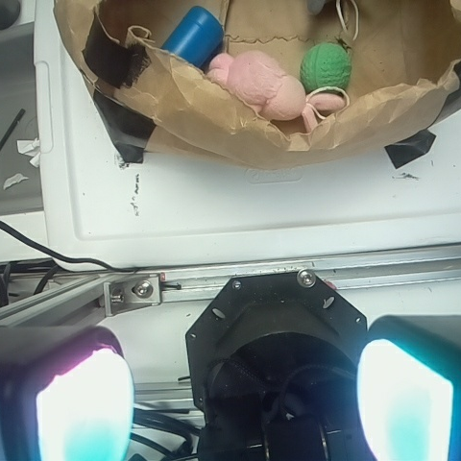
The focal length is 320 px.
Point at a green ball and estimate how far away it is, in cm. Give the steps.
Location: (325, 64)
Edge pixels: (301, 69), (351, 65)
Apparent size = √((351 − 301)² + (69 − 65)²) = 50 px
Real size ≈ 4.0 cm
Depth = focal length × real size ÷ apparent size = 320 × 4.0 ÷ 50 = 25.6 cm
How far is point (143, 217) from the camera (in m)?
0.307
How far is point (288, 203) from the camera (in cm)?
29.6
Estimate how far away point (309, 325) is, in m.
0.233
